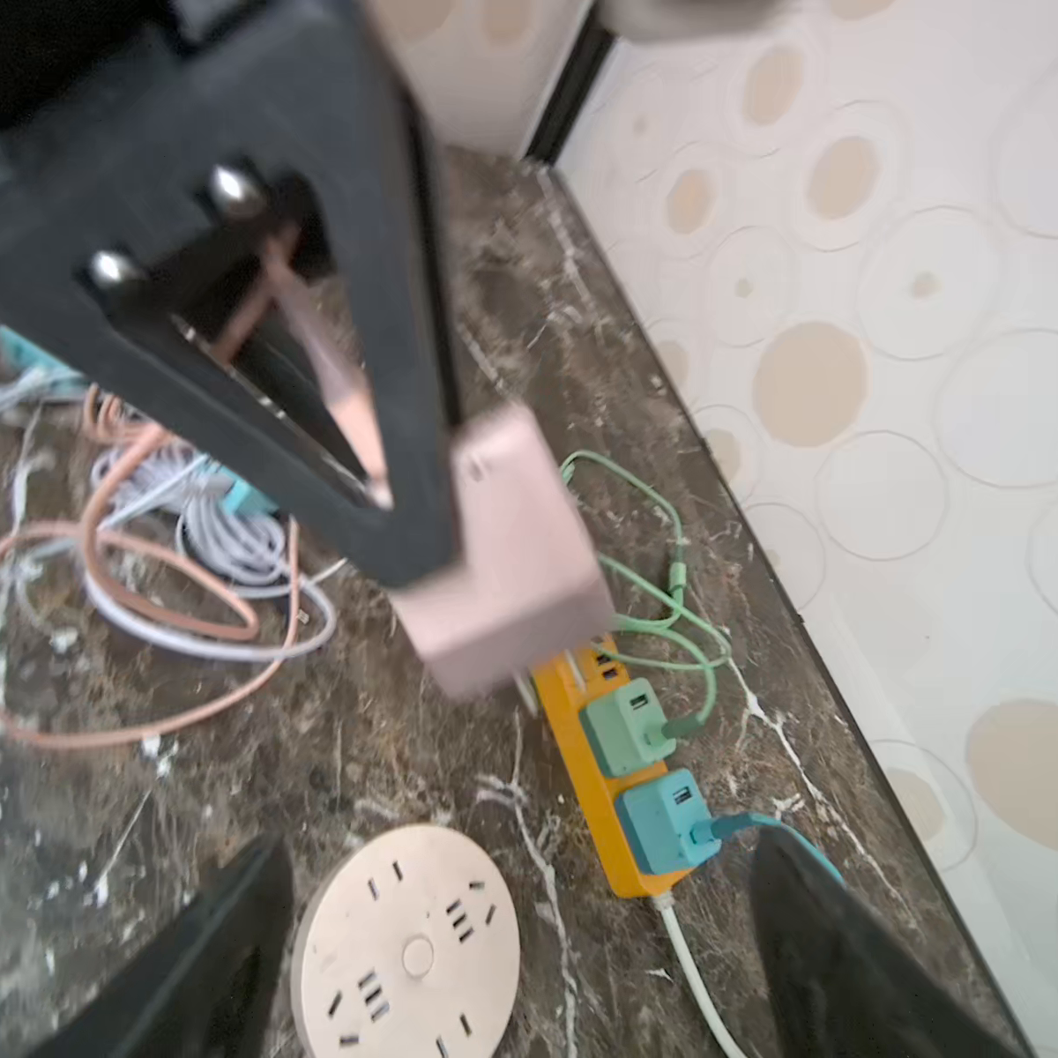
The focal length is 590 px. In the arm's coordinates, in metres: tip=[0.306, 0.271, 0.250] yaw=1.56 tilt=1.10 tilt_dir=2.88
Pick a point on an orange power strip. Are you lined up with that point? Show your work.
Orange power strip: pixel (569, 689)
Going straight down, the gripper lands at: (283, 911)
Error right in the image ≈ 0.140 m
Error up in the image ≈ 0.108 m
Image right, in the arm's axes = (cos(yaw), sin(yaw)) = (cos(1.56), sin(1.56)) = (0.011, 1.000)
Image up, in the arm's axes = (-sin(yaw), cos(yaw)) = (-1.000, 0.011)
Move = error right * image right + error up * image up = 0.140 * (0.011, 1.000) + 0.108 * (-1.000, 0.011) = (-0.106, 0.141) m
Target = tip + move = (0.306, 0.271) + (-0.106, 0.141) = (0.200, 0.412) m
Distance to move = sqrt((-0.106)^2 + 0.141^2) = 0.176 m
Lined up (within 0.02 m)? 0.176 >= 0.02, so no
